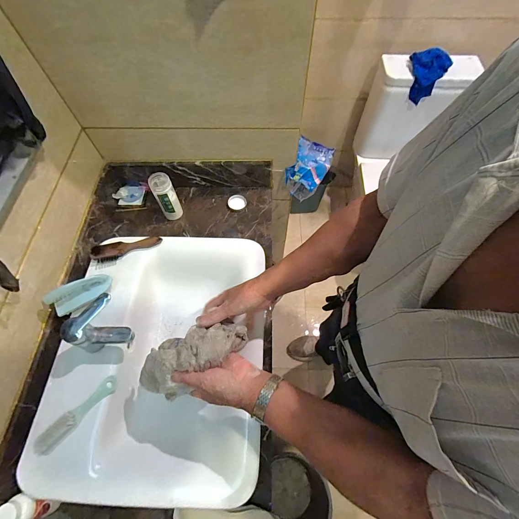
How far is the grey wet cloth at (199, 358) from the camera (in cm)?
48.1
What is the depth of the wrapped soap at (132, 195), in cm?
91.3
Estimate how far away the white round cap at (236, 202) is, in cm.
89.5
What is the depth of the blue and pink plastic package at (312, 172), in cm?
94.4
